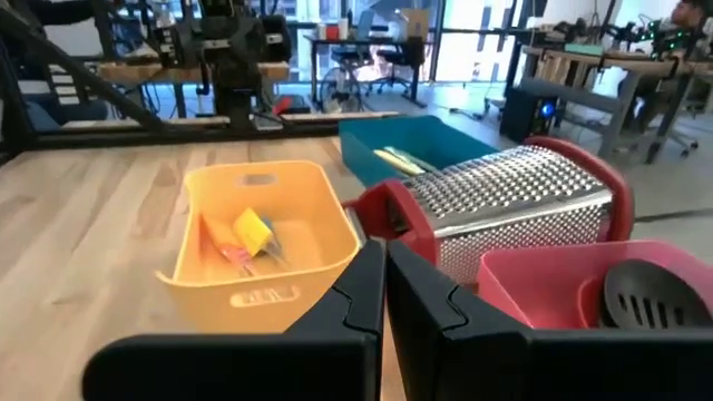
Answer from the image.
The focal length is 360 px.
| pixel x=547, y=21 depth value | 144.3 inches. |
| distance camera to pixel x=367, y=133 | 25.3 inches. |
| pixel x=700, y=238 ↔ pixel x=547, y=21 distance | 102.3 inches. |
